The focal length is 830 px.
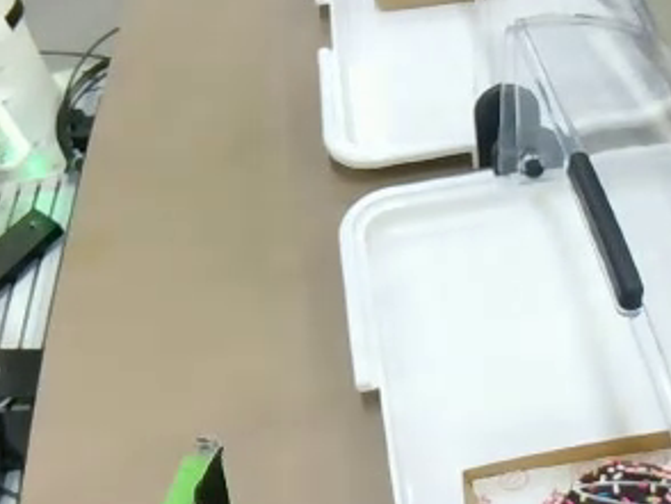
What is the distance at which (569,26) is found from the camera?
1.671ft

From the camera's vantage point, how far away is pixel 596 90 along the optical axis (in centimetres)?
45.5

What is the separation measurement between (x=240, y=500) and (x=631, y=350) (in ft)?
0.923

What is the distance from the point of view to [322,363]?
58.6 centimetres

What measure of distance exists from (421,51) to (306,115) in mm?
135

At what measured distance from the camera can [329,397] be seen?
56.5 centimetres

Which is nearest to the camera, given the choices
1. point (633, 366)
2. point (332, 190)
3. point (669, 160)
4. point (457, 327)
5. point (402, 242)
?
point (669, 160)

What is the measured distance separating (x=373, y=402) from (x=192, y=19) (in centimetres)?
57.5

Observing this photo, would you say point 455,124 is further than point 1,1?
No

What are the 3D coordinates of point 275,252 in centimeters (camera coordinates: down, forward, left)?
(0.0, 66.7, 4.9)

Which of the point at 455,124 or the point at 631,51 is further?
the point at 455,124

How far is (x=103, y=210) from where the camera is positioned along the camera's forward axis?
743 millimetres

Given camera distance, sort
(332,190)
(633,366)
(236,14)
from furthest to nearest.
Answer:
(236,14)
(332,190)
(633,366)

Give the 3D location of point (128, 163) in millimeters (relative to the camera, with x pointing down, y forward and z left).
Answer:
(-86, 782, 201)

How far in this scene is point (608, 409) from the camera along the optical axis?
510 mm

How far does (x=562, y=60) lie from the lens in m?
0.483

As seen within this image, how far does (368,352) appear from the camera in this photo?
55.1 centimetres

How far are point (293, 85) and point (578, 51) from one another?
38.1 cm

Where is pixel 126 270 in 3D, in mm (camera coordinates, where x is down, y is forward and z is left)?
(15, 685, 177)

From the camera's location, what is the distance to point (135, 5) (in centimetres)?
99.6

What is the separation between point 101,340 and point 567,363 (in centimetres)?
35.6

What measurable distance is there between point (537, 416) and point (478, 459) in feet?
0.161

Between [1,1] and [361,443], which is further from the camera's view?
[1,1]
